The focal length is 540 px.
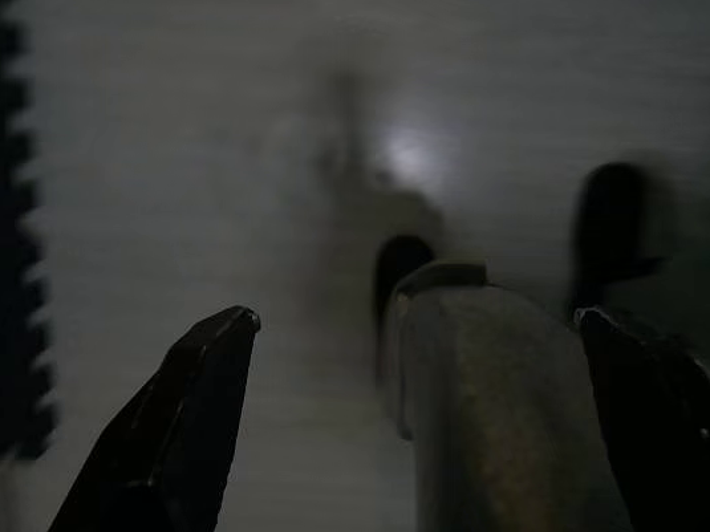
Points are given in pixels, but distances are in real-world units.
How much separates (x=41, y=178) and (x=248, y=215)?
22.3 centimetres

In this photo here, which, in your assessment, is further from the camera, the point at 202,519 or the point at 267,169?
the point at 267,169

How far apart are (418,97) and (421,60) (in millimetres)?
36

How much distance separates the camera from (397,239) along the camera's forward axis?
0.57m

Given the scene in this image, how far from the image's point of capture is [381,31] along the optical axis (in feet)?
1.75

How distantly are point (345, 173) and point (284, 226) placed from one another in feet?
0.28

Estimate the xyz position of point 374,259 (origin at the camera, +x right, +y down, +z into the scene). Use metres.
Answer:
(0.022, -0.007, 0.580)

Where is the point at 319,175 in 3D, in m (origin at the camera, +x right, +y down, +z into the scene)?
(-0.037, -0.094, 0.564)

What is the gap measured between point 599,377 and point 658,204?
543 millimetres

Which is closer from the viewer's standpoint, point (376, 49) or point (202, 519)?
point (202, 519)

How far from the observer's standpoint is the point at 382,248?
57.6 centimetres

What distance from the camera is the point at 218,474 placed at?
0.293ft

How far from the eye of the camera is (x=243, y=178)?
56.6 centimetres

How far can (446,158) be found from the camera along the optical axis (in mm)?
556

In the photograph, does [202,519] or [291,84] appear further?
[291,84]

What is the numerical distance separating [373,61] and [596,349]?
19.34 inches

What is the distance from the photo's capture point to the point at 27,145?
57.8 cm

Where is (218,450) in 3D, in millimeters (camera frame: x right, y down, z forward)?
(-22, 30, 89)

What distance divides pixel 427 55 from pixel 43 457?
62.0 cm

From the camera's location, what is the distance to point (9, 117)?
56.3cm

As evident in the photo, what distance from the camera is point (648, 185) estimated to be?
554 millimetres
